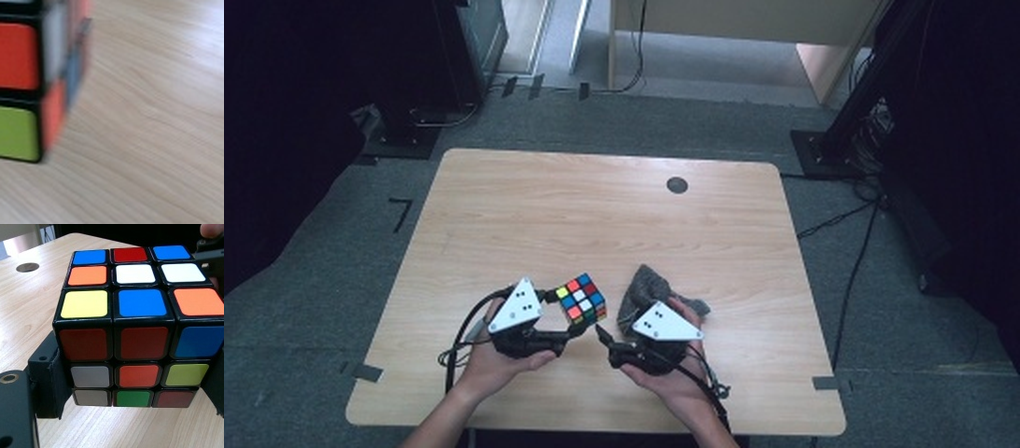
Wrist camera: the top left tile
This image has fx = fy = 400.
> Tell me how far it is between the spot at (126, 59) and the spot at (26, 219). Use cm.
19.6 cm
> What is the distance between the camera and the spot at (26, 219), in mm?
207 mm
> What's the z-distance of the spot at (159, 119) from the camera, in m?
0.292 m
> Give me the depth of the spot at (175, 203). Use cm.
22.7 cm
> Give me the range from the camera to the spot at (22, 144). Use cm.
7.8 cm
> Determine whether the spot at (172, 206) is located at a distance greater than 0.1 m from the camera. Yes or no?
yes
